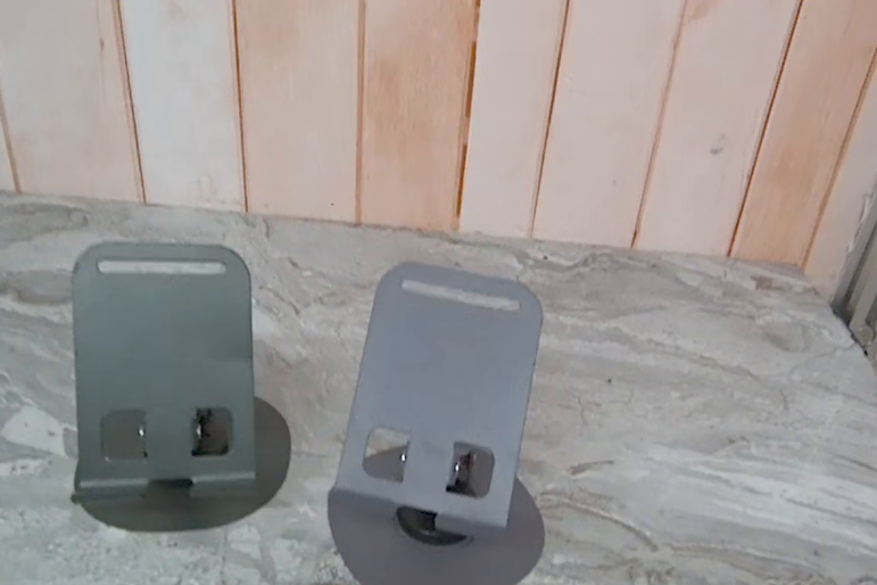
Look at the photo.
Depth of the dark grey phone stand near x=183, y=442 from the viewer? Around 271 millimeters
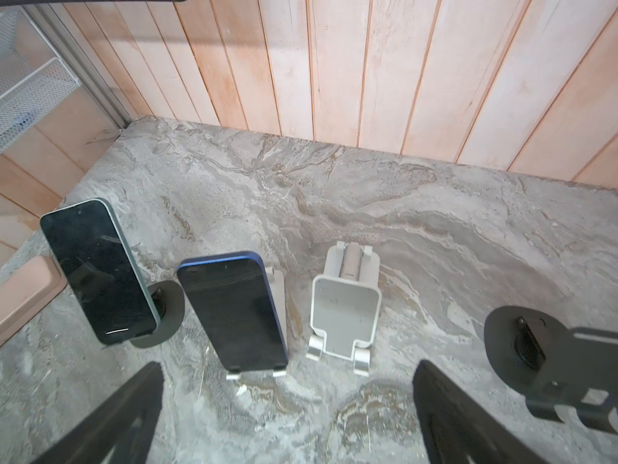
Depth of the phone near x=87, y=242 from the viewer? Around 264 millimeters
